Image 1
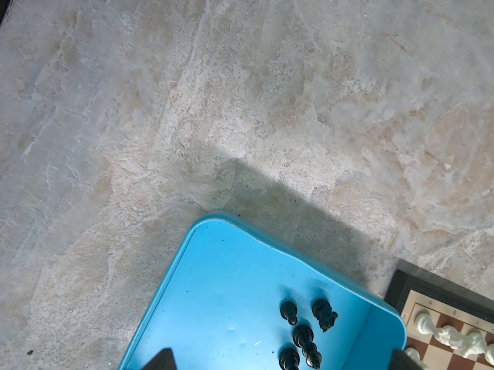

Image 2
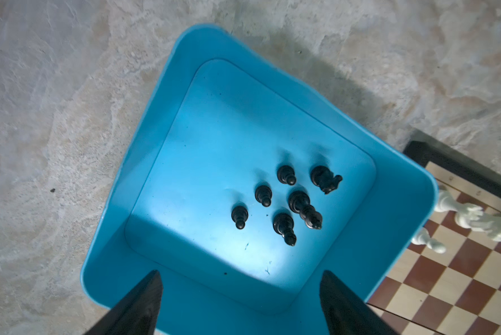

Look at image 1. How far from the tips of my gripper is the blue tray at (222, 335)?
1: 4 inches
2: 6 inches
2

